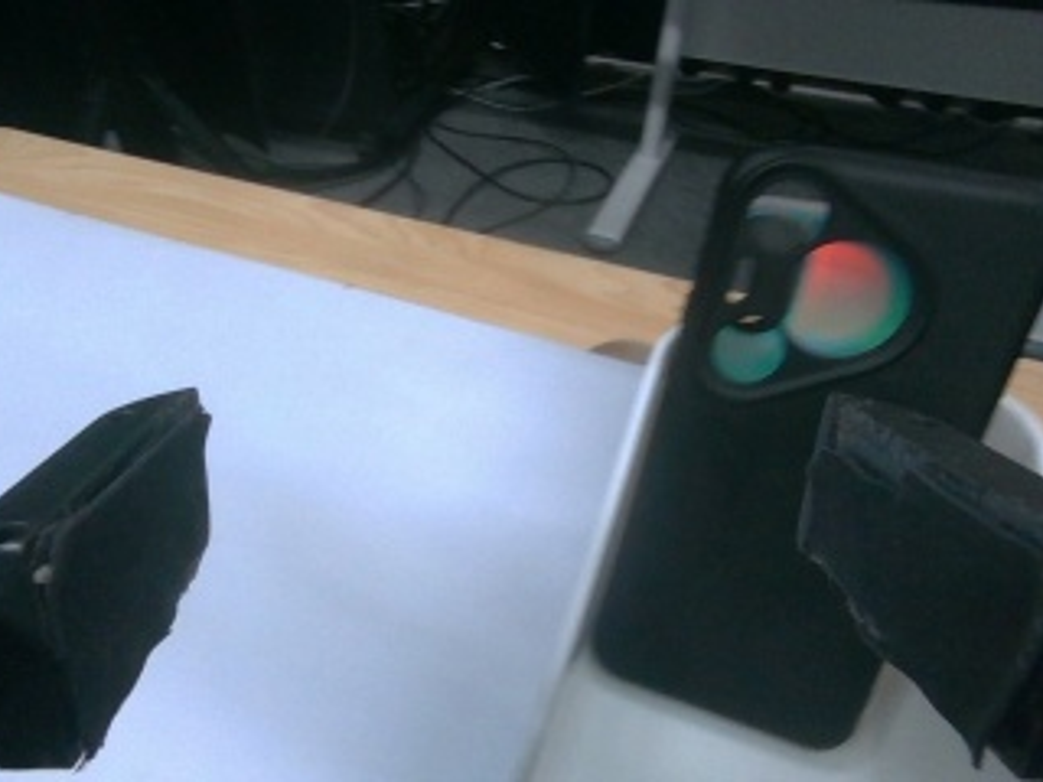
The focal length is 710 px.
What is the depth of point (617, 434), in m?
0.305
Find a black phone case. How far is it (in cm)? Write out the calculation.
Position in the image: (725, 627)
Opposite edges: (712, 707), (913, 163)
Size in the image = √((913 − 712)² + (707 − 163)²) = 580 px
True size ≈ 16.2 cm
Depth = focal length × true size / size in the image = 710 × 16.2 / 580 = 19.8 cm
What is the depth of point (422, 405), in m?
0.321
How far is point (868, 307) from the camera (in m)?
0.176
